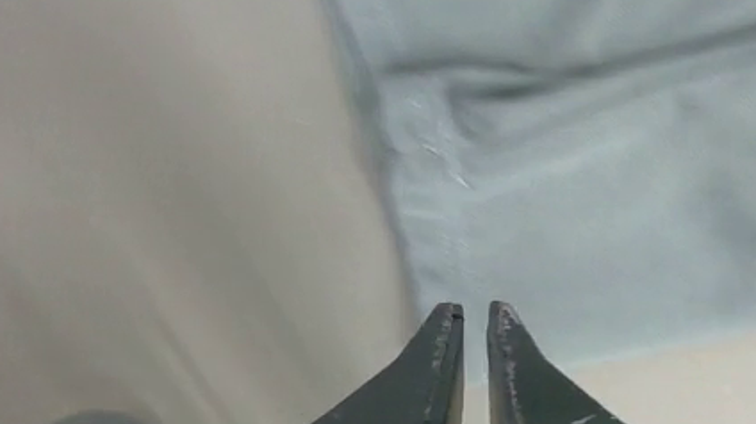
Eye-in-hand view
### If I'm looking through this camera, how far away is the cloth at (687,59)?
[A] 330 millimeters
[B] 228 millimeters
[B] 228 millimeters

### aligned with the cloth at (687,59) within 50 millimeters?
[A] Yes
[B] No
[B] No

